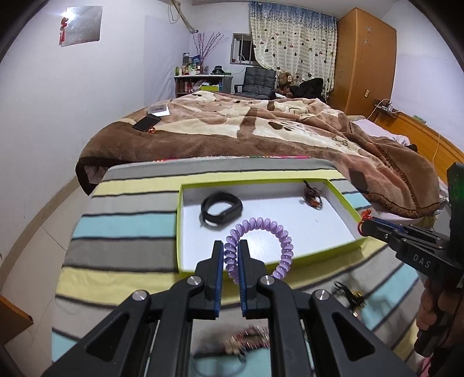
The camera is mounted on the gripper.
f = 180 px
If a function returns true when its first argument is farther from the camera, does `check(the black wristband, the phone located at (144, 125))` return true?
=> no
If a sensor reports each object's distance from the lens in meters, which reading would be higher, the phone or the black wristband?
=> the phone
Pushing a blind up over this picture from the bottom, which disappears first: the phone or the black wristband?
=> the black wristband
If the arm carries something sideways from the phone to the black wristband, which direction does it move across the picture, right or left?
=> right
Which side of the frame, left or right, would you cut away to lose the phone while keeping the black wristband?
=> left
